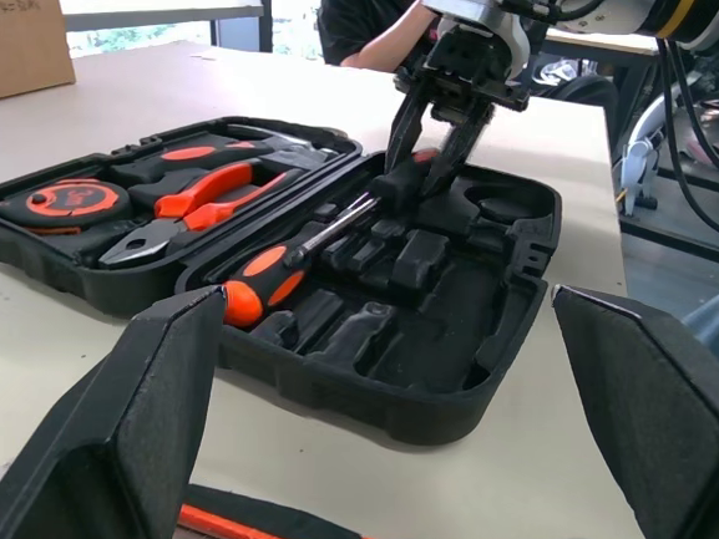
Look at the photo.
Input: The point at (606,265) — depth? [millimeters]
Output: 312
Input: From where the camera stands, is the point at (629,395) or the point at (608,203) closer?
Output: point at (629,395)
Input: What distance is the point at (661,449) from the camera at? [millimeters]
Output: 69
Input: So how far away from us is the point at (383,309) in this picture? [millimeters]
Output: 216
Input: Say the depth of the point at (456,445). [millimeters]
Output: 179
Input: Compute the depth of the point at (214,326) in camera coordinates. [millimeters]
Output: 96
